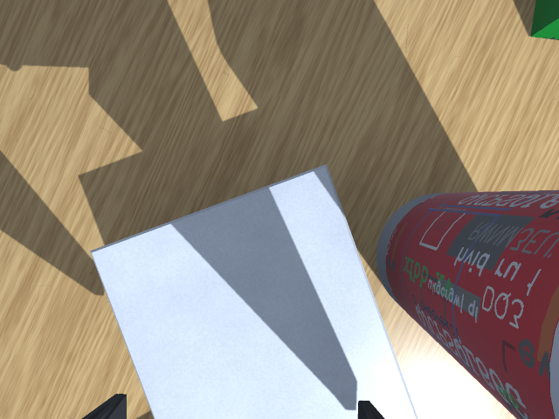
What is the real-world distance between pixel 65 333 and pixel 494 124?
0.664 ft

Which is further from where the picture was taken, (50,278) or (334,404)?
(50,278)

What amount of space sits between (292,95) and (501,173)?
0.09m

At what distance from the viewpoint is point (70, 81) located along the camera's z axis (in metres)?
0.15

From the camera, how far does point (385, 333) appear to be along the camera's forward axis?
0.12 metres

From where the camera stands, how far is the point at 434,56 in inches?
5.98

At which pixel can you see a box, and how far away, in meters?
[254,311], 0.119 meters

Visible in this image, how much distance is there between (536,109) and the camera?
152mm

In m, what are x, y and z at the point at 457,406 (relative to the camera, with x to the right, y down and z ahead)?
(0.076, 0.084, 0.157)

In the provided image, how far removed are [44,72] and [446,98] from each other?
0.17m

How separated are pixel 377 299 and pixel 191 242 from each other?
0.08m

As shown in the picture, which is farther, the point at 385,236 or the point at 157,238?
the point at 385,236

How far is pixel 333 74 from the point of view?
153 mm

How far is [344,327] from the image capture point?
0.12m

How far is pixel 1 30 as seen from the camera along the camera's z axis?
15.5cm

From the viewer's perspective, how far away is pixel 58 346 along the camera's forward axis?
0.522 feet

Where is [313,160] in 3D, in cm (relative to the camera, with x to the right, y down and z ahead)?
(1.4, -2.1, 15.4)
